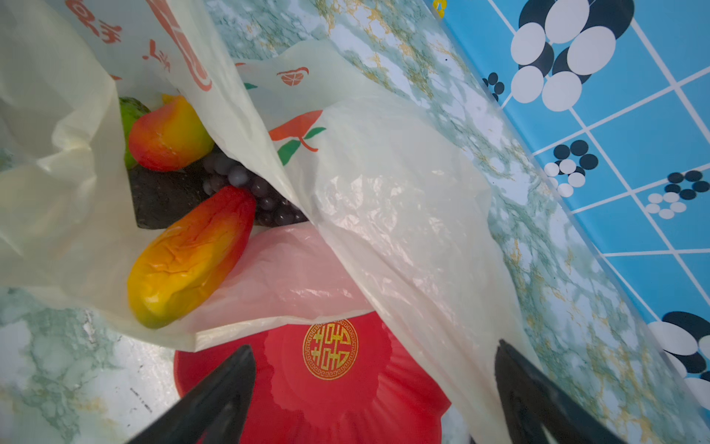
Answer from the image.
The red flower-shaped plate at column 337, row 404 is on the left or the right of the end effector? left
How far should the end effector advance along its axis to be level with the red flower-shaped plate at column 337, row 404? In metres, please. 0.086 m
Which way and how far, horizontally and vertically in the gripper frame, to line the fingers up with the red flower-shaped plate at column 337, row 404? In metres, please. left: 0.037 m, down: 0.193 m
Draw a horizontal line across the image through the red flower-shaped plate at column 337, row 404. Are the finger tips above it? yes
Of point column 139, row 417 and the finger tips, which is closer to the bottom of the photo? point column 139, row 417
